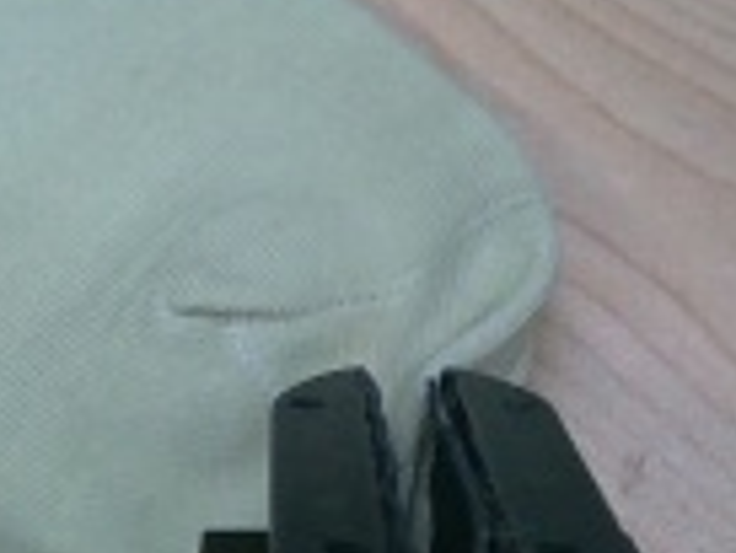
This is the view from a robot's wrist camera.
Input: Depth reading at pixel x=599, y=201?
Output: 13.0 centimetres
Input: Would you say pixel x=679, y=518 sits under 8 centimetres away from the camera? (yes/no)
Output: no
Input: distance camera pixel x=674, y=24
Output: 13.6 centimetres
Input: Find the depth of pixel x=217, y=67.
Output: 12.5 centimetres
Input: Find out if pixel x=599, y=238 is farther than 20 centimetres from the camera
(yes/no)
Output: no
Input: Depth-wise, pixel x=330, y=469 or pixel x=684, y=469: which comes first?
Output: pixel x=330, y=469
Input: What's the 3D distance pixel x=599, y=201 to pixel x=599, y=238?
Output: 0.4 centimetres
